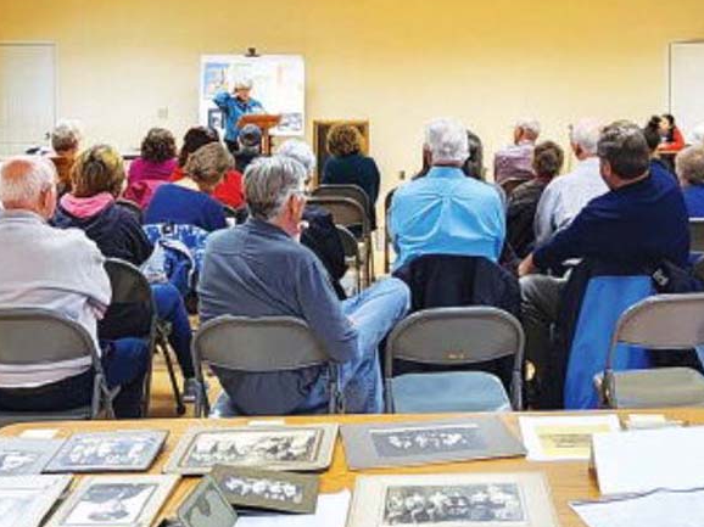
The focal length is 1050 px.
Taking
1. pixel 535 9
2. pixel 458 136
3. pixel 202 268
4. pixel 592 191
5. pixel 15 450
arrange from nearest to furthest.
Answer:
pixel 15 450, pixel 202 268, pixel 458 136, pixel 592 191, pixel 535 9

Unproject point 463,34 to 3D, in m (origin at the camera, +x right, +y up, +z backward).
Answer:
(1.19, 2.44, -11.16)

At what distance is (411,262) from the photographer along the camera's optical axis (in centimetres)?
374

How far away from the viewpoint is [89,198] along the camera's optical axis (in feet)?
14.4

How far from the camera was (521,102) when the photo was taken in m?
11.2

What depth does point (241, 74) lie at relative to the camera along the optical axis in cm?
1097

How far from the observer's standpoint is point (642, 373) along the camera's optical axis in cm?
344

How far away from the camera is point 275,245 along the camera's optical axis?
3014 mm

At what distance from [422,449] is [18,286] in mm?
1799

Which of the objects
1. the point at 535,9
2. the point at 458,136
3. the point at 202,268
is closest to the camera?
the point at 202,268

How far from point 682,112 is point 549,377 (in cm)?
780

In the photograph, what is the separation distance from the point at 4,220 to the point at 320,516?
2.03 m

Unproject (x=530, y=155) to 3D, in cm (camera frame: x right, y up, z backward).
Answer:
(135, 82, -794)

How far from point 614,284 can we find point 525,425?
5.38ft

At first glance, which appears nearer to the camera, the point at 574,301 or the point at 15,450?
the point at 15,450

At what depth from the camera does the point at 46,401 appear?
11.0 ft

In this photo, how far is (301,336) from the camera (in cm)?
293

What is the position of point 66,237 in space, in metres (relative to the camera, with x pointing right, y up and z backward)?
(-0.90, 0.08, -3.31)

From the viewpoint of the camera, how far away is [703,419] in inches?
82.5

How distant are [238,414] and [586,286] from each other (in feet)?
4.29

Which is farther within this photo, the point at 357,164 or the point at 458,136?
the point at 357,164

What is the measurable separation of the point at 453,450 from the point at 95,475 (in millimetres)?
649

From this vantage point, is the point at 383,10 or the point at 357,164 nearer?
the point at 357,164
